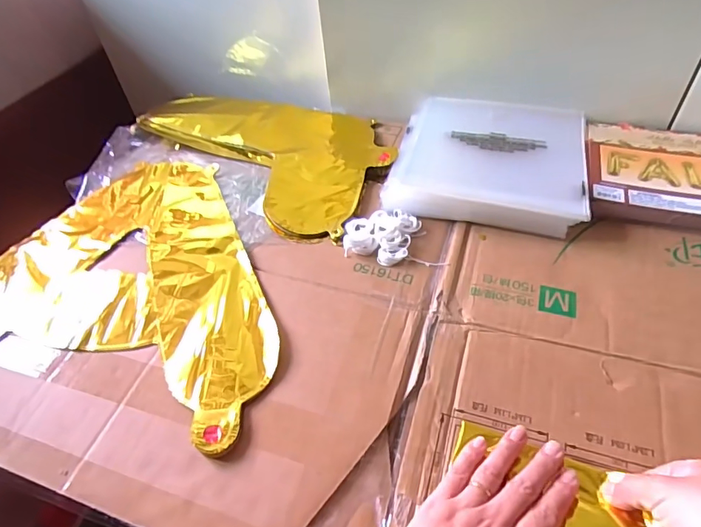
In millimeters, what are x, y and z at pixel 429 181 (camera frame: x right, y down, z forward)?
(93, -96, 554)

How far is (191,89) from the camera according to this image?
1.05m

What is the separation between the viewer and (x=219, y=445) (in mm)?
380

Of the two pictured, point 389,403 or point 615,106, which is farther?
point 615,106

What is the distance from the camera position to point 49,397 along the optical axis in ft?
1.41

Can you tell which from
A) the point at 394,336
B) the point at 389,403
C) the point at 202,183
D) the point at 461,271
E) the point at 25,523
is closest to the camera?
the point at 389,403

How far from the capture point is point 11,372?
0.45 metres

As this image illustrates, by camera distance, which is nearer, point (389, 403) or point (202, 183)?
point (389, 403)

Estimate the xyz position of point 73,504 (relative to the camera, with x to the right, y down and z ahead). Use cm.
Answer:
(-22.1, 19.2, 37.7)

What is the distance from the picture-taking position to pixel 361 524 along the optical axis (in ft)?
1.14

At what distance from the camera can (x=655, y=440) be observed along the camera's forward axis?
365mm

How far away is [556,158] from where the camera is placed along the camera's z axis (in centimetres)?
57.3

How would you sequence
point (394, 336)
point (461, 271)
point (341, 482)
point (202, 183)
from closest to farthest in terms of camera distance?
point (341, 482) → point (394, 336) → point (461, 271) → point (202, 183)

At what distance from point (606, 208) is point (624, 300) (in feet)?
0.39

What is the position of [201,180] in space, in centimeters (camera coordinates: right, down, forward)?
(-19.9, -11.0, 63.0)

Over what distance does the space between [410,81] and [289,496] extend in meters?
0.61

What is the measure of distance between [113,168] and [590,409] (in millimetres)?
663

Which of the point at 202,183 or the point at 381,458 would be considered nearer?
the point at 381,458

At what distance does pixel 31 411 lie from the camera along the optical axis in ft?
1.39

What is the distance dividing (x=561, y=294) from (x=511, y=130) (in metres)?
0.26

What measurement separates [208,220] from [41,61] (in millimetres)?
832

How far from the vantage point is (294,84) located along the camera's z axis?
32.04 inches

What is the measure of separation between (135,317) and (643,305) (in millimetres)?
501
